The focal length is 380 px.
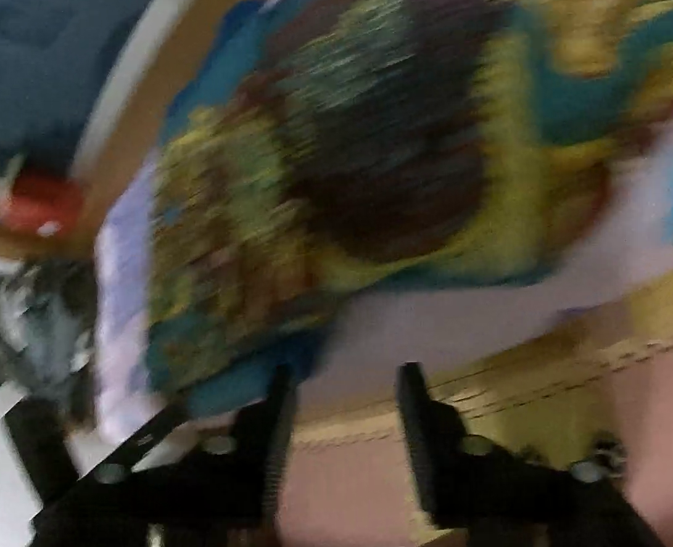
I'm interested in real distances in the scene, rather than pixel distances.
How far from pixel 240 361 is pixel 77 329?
70.9cm

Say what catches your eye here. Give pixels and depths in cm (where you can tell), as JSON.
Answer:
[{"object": "red box", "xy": [38, 208], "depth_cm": 62.5}, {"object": "garment", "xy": [384, 126]}]

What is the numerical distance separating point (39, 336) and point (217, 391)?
0.772 m

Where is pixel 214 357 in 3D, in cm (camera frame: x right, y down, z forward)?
(-8.4, 5.8, 24.7)

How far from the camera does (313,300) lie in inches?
8.04

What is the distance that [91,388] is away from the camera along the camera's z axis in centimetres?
73.3

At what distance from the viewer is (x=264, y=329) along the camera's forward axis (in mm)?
218

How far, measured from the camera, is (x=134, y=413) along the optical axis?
1.434 feet

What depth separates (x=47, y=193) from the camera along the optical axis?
25.31 inches

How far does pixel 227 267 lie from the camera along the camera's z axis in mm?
250

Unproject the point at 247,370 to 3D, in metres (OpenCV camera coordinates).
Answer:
(-0.056, 0.061, 0.230)

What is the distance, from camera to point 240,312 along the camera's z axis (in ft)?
0.761

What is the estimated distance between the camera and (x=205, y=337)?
0.257 metres
